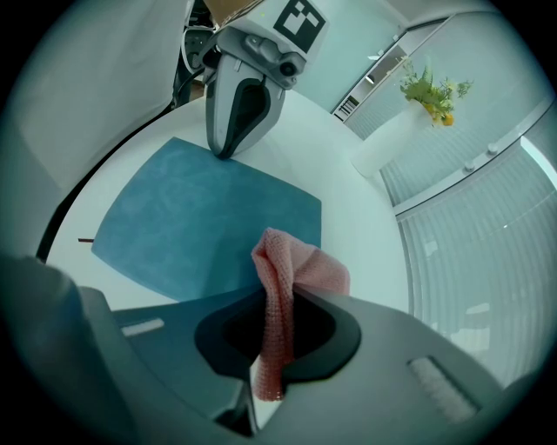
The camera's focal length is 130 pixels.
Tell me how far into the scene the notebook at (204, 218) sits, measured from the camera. Around 10 cm.
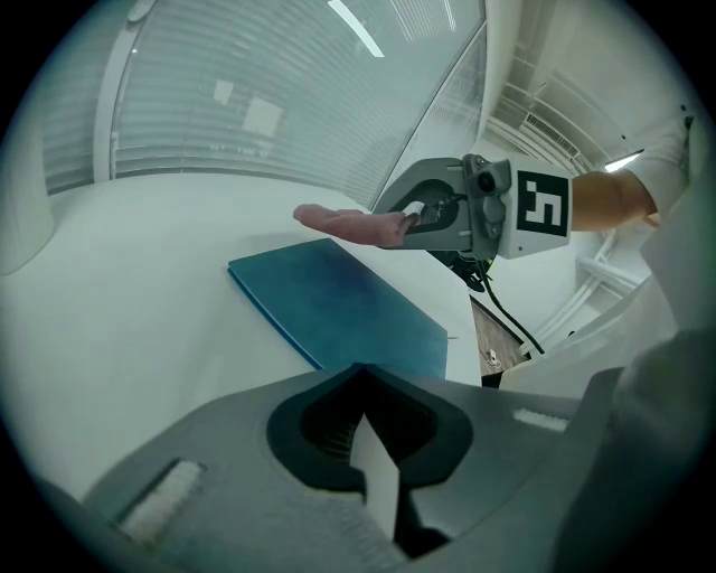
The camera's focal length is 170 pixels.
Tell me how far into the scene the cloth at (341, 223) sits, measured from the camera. Around 14 cm.
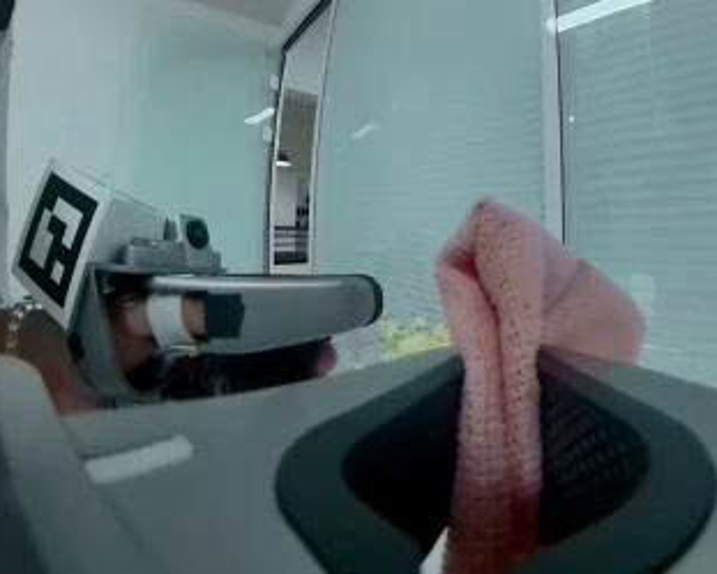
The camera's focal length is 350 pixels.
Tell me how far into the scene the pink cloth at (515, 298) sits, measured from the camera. Around 9 cm.
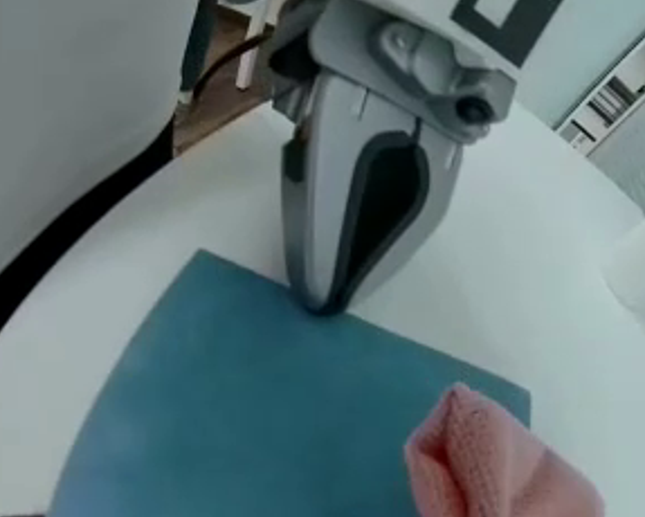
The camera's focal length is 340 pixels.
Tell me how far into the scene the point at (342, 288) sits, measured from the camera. Around 17 cm.
